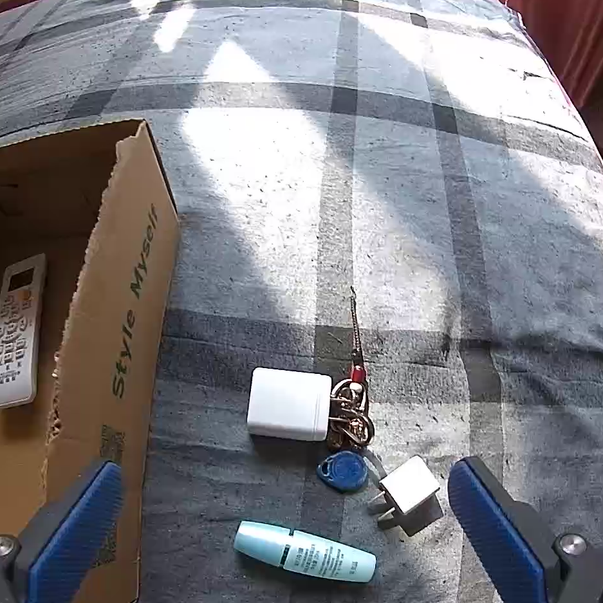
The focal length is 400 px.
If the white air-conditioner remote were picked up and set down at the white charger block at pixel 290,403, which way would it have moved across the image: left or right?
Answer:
Right
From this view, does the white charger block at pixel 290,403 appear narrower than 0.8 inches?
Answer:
Nope
